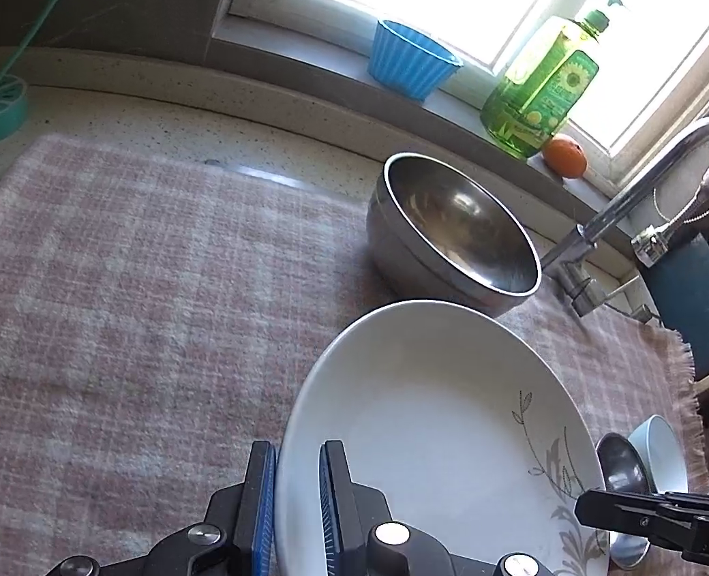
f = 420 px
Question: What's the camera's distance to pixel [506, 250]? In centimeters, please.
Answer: 34.4 centimeters

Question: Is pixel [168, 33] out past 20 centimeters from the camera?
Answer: Yep

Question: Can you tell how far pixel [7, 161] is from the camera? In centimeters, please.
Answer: 26.8 centimeters

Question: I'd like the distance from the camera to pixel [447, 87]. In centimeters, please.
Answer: 55.5 centimeters

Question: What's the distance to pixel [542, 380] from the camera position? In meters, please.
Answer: 0.200 meters

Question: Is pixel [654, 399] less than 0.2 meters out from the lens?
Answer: Nope

